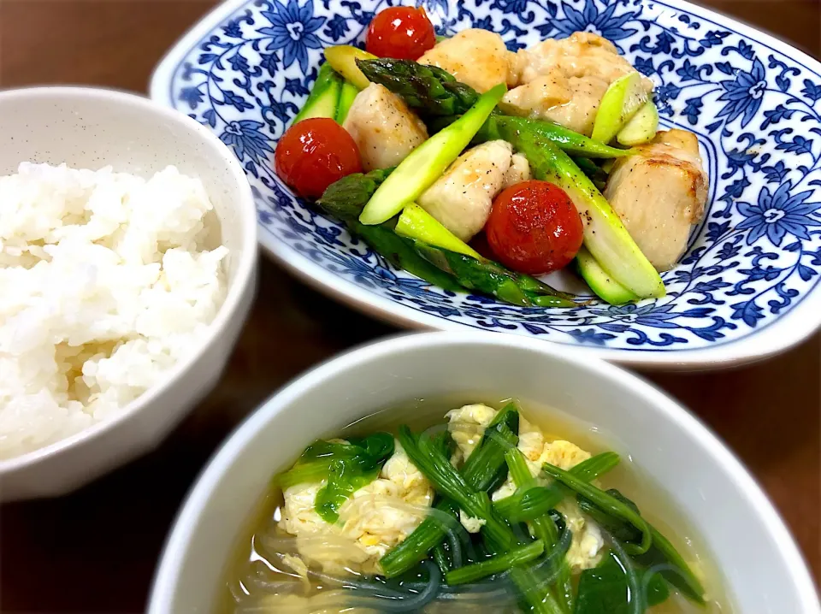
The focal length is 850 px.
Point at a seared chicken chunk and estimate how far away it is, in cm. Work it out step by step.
Location: (566, 79)
Endpoints: (503, 102), (629, 62)
Span in pixels = √((629 - 503)² + (102 - 62)²) = 132 px
Actual span ≈ 4.1 cm
Depth = focal length · actual span / span in pixels = 850 · 4.1 / 132 = 26.4 cm
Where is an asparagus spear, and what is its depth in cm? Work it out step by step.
Location: (462, 97)
Endpoints: (357, 64), (629, 154)
Span in pixels = √((629 - 357)² + (154 - 64)²) = 287 px
Actual span ≈ 8.3 cm
Depth = focal length · actual span / span in pixels = 850 · 8.3 / 287 = 24.6 cm
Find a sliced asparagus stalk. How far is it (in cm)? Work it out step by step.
Location: (428, 162)
Endpoints: (363, 223), (505, 86)
Span in pixels = √((505 - 363)² + (223 - 86)²) = 197 px
Actual span ≈ 5.5 cm
Depth = focal length · actual span / span in pixels = 850 · 5.5 / 197 = 23.7 cm
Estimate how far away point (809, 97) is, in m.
0.26
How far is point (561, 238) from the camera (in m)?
0.23
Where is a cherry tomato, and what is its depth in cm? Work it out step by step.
Location: (534, 227)
Endpoints: (492, 208), (578, 248)
Span in pixels = √((578 - 492)² + (248 - 208)²) = 95 px
Actual span ≈ 2.6 cm
Depth = focal length · actual span / span in pixels = 850 · 2.6 / 95 = 23.3 cm
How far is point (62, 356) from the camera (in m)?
0.18
